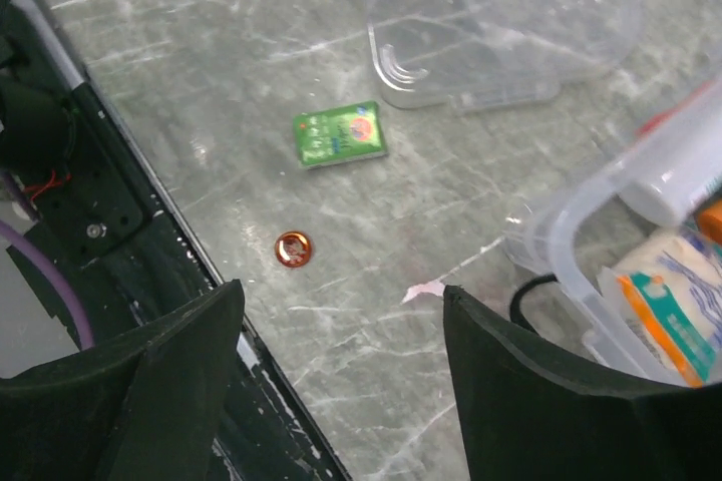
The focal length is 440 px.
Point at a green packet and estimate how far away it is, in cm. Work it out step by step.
Pixel: (340, 135)
Endpoints: (296, 144), (380, 127)
Span in the image = √((380 - 296)² + (144 - 127)²) = 86 px
True span ≈ 5.8 cm
Depth = focal length × true span / span in the image = 440 × 5.8 / 86 = 29.7 cm
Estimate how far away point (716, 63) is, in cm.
27.8
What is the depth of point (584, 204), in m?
0.177
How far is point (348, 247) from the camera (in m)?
0.311
